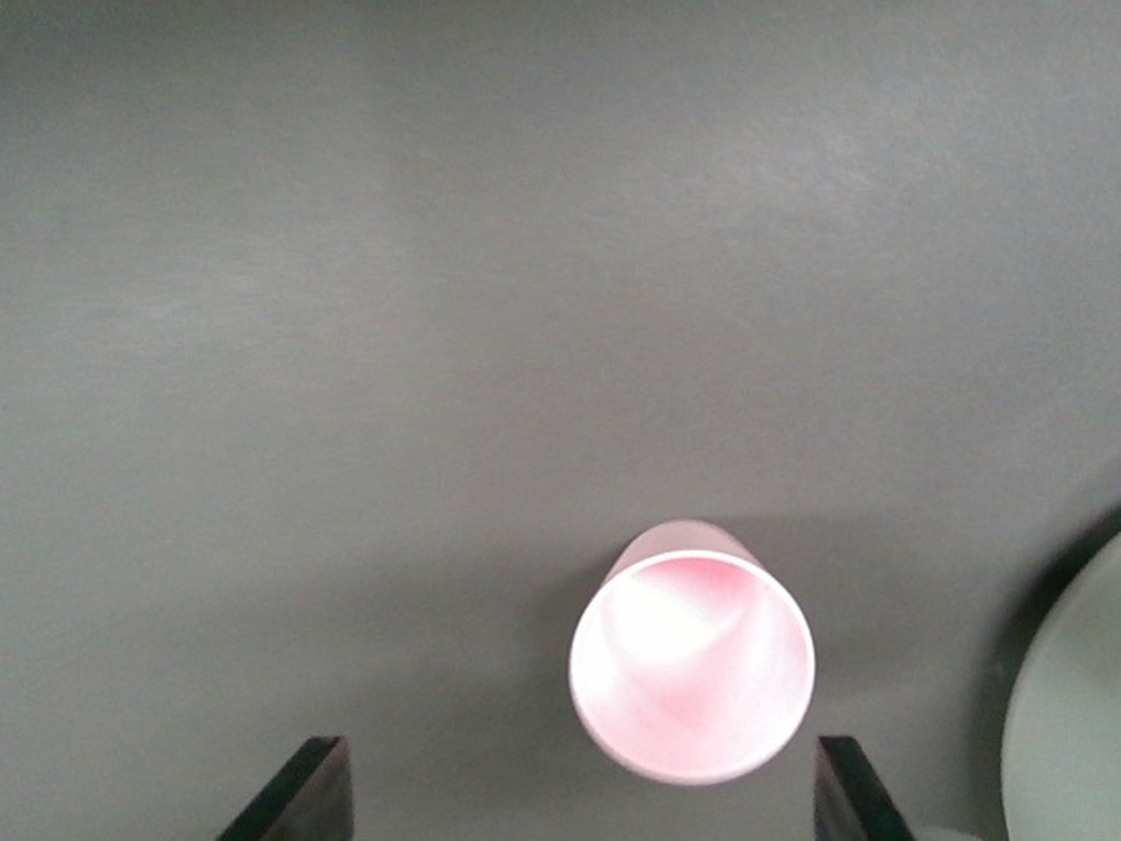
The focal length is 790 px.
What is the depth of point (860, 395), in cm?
30.9
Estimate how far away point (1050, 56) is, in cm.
28.3
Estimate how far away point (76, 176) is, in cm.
30.7
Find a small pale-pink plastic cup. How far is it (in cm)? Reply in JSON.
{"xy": [692, 651], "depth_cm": 31.5}
